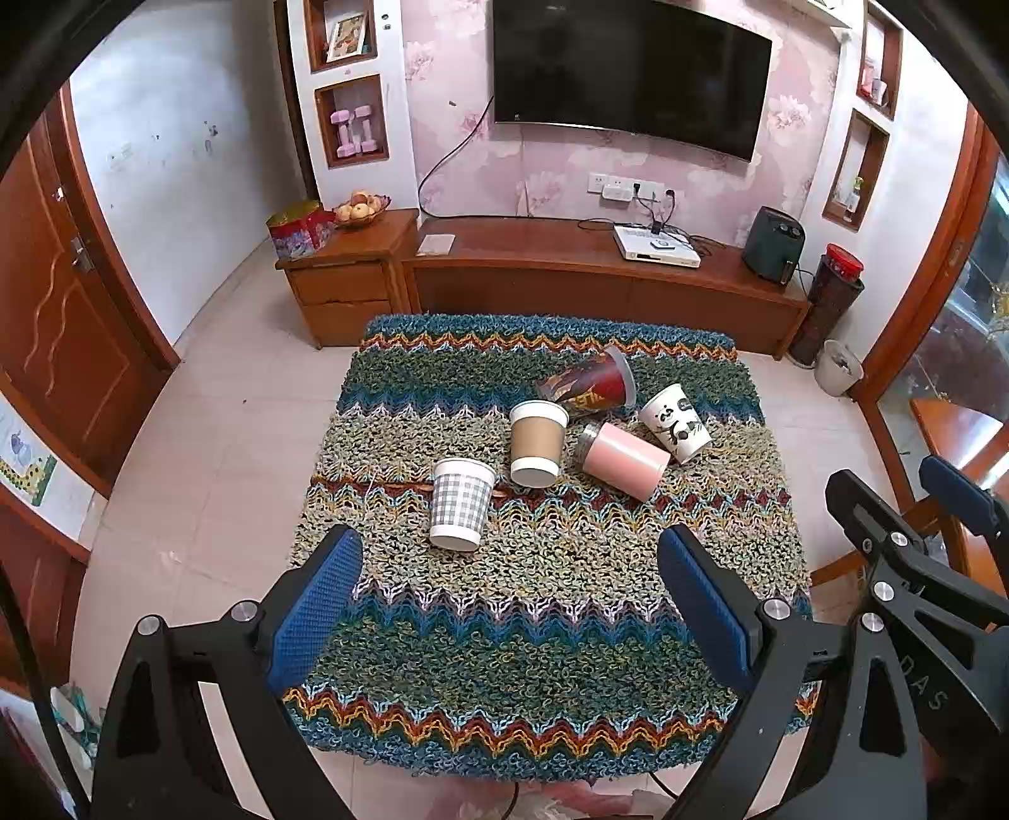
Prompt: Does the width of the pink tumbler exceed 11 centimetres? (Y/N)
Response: N

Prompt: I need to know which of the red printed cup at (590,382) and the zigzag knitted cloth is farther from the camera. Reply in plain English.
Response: Probably the red printed cup.

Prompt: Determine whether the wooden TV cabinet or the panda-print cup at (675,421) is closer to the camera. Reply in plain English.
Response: Looks like the panda-print cup.

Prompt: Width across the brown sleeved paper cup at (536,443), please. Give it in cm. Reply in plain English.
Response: I'd say 6.0 centimetres.

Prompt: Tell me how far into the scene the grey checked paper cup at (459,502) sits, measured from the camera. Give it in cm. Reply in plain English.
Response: About 38.5 centimetres from the camera.

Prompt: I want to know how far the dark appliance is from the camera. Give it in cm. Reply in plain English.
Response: Estimated at 121.3 centimetres.

